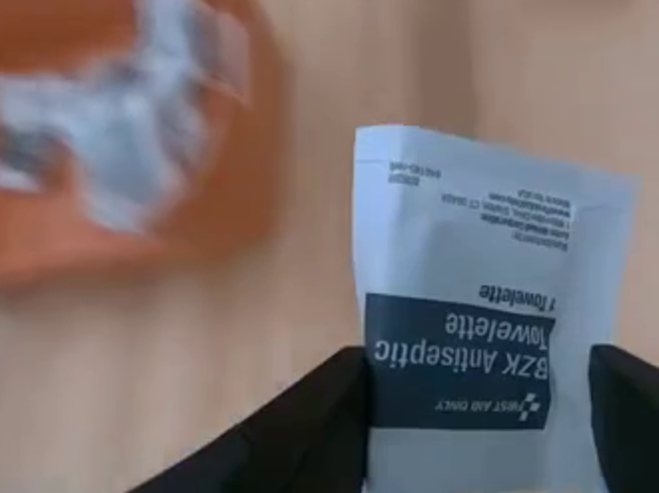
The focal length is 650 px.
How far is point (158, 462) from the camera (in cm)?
25.8
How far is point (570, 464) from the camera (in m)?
0.111
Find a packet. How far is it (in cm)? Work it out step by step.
Location: (492, 230)
Edge pixels: (494, 146), (494, 492)
Size in pixels = 492 - 146 = 346 px
Actual size ~ 5.6 cm
Distance from the camera = focal length * actual size / size in pixels = 650 * 5.6 / 346 = 10.5 cm
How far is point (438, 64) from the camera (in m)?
0.280
